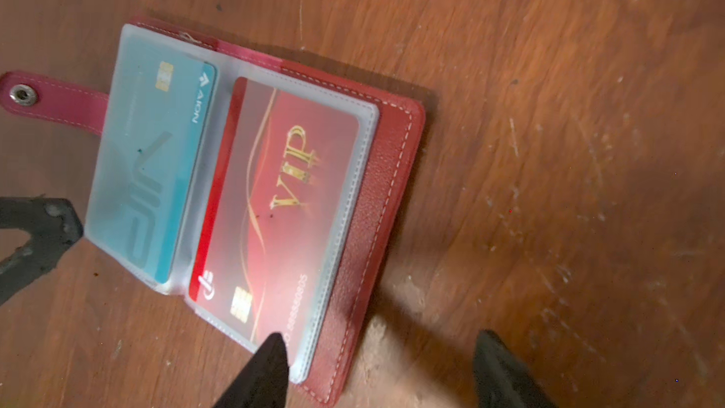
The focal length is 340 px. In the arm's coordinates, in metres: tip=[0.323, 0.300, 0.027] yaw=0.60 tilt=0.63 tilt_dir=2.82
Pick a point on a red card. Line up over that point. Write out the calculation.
Red card: at (285, 200)
Spot straight below the gripper: (399, 323)
Offset right in the image ≈ -0.038 m
Offset up in the image ≈ 0.038 m
Image right, in the arm's axes = (cos(yaw), sin(yaw)) = (cos(0.60), sin(0.60)) = (0.825, 0.565)
Image up, in the arm's axes = (-sin(yaw), cos(yaw)) = (-0.565, 0.825)
Move = offset right * image right + offset up * image up = -0.038 * (0.825, 0.565) + 0.038 * (-0.565, 0.825) = (-0.053, 0.010) m
Goal = tip + move = (0.323, 0.300) + (-0.053, 0.010) = (0.270, 0.310) m
Length of the move = sqrt((-0.053)^2 + 0.010^2) = 0.054 m
Lined up before moving (within 0.02 m)? 0.054 >= 0.02, so no
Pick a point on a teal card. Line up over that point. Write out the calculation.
Teal card: at (151, 158)
Spot straight below the gripper: (399, 323)
Offset right in the image ≈ -0.103 m
Offset up in the image ≈ 0.053 m
Image right, in the arm's axes = (cos(yaw), sin(yaw)) = (cos(0.60), sin(0.60)) = (0.825, 0.565)
Image up, in the arm's axes = (-sin(yaw), cos(yaw)) = (-0.565, 0.825)
Move = offset right * image right + offset up * image up = -0.103 * (0.825, 0.565) + 0.053 * (-0.565, 0.825) = (-0.115, -0.014) m
Goal = tip + move = (0.323, 0.300) + (-0.115, -0.014) = (0.208, 0.286) m
Length of the move = sqrt((-0.115)^2 + (-0.014)^2) = 0.116 m
Lined up before moving (within 0.02 m)? 0.116 >= 0.02, so no
